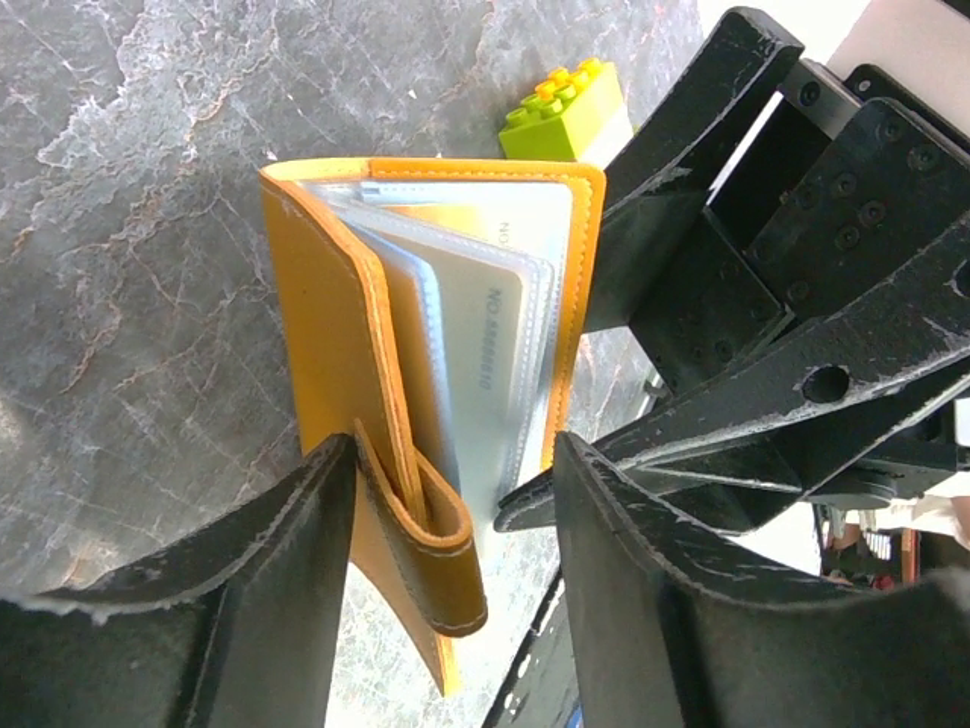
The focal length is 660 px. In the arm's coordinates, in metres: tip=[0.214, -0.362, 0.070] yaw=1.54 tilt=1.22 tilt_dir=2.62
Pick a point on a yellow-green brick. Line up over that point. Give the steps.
Yellow-green brick: at (564, 114)
Where the gripper would land: (453, 447)
Offset right in the picture: about 0.108 m
Offset up in the picture: about 0.129 m
Picture right, in the arm's axes = (cos(yaw), sin(yaw)) = (cos(1.54), sin(1.54)) = (0.031, 1.000)
Picture up, in the arm's axes = (-sin(yaw), cos(yaw)) = (-1.000, 0.031)
Move = offset right * picture right + offset up * picture up = 0.108 * (0.031, 1.000) + 0.129 * (-1.000, 0.031) = (-0.126, 0.112) m
New position = tip + move = (0.214, -0.362) + (-0.126, 0.112) = (0.088, -0.250) m
Length of the move = sqrt((-0.126)^2 + 0.112^2) = 0.169 m
Lined up before moving (within 0.02 m)? 0.169 >= 0.02, so no
